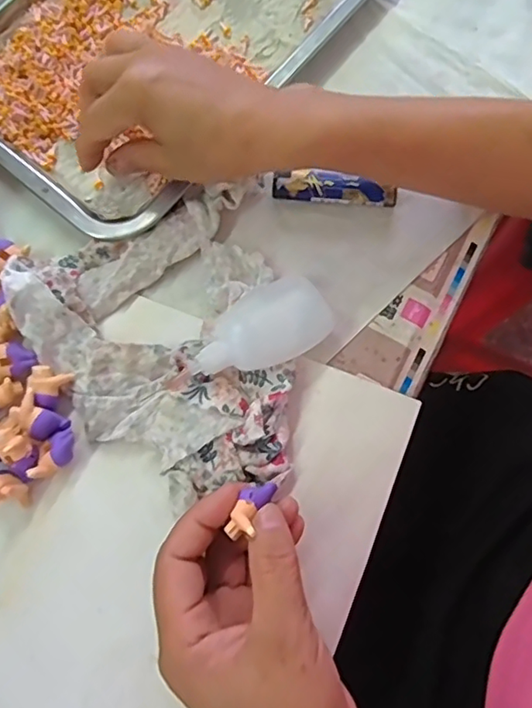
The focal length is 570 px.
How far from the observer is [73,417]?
34.2cm

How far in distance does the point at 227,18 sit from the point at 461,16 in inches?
6.73

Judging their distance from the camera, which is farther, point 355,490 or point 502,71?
point 502,71

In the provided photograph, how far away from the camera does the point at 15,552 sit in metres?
0.330

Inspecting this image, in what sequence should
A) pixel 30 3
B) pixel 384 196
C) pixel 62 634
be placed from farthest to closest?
pixel 30 3, pixel 384 196, pixel 62 634

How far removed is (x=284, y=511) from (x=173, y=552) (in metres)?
0.056

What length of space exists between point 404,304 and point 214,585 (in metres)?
0.192

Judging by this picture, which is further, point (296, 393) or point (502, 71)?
point (502, 71)

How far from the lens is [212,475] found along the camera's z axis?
0.319m

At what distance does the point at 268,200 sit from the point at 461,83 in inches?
6.33

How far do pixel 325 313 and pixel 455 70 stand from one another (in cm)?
20.5

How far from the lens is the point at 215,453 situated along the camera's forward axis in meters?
0.320

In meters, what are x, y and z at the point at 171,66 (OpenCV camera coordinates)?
(-0.051, -0.154, 0.295)

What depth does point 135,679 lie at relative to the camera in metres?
0.318

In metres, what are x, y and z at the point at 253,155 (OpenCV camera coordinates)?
(-0.007, -0.106, 0.297)

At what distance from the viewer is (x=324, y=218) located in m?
0.363

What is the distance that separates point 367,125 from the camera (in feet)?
0.959

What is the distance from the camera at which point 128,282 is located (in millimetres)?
354

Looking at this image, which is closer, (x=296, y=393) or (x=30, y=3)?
(x=296, y=393)

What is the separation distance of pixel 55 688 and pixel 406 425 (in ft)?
0.762

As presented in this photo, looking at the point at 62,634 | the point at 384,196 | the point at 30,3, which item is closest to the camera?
the point at 62,634

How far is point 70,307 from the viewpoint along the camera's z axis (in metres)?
0.340

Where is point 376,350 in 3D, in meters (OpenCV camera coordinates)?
(0.068, -0.002, 0.347)
